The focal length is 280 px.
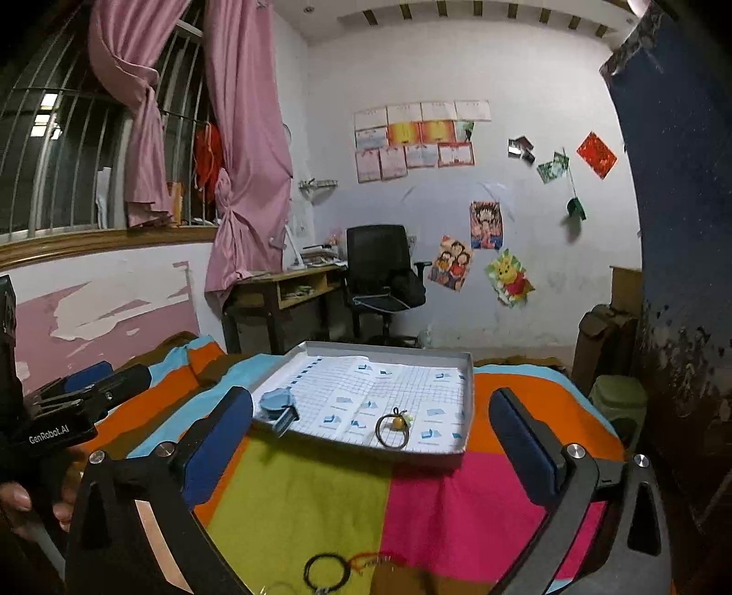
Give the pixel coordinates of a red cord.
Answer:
(359, 561)

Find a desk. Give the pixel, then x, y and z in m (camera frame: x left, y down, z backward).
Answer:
(293, 293), at (0.386, -0.075, -1.428)

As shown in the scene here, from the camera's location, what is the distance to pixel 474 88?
170.1 centimetres

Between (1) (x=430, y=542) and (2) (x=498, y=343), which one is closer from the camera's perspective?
(1) (x=430, y=542)

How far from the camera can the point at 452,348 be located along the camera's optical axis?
2225mm

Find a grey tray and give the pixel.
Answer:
[467,403]

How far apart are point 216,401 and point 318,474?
13.85 inches

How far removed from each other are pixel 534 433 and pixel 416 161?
7.567 feet

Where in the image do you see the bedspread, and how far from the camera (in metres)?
(302, 499), 0.293 metres

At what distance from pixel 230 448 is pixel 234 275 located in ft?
4.381

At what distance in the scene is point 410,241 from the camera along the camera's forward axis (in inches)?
85.00

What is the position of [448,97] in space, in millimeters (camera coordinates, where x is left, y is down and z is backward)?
(-677, -1762, -1790)

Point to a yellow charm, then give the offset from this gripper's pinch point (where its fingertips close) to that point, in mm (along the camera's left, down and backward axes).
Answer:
(394, 426), offset (-36, 129, -239)

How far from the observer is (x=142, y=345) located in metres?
0.865

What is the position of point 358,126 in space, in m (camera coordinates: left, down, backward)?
(0.080, -1.572, -2.070)

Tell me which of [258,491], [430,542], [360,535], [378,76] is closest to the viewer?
[430,542]

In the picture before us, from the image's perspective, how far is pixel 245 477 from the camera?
0.310 metres

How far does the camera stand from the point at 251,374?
0.732m

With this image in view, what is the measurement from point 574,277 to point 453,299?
105.6 cm

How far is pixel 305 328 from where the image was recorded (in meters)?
2.217

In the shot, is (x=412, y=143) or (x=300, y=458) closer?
(x=300, y=458)

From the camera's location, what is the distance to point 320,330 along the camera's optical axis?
8.024 ft

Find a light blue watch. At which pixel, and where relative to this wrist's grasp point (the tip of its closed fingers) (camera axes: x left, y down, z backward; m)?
[277, 403], offset (0.135, 0.104, -0.254)
